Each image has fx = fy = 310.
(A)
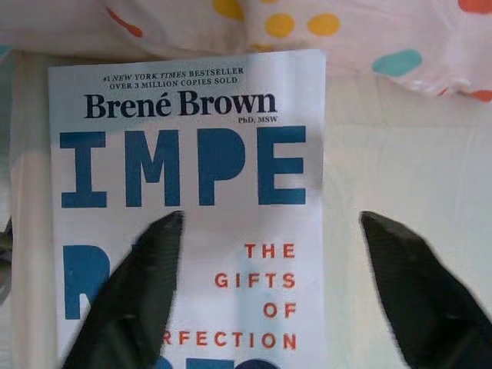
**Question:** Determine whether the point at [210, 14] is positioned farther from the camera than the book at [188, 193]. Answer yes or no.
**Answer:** No

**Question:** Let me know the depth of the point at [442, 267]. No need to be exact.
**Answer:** 0.08 m

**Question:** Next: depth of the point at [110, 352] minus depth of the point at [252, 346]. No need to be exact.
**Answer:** -0.10 m

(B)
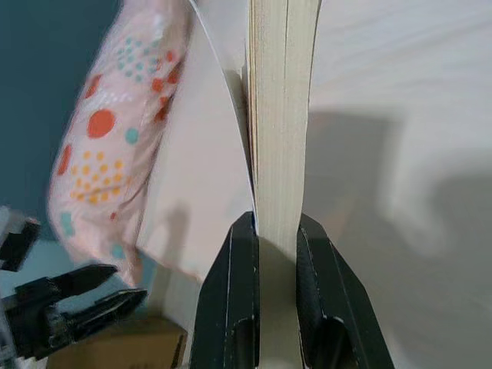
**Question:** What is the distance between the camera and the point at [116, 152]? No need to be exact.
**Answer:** 0.61 m

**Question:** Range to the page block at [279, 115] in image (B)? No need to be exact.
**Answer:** 0.08 m

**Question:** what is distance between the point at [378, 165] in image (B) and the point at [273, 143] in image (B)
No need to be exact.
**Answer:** 0.20 m

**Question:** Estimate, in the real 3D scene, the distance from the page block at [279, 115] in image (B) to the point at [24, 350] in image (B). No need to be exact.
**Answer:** 0.31 m

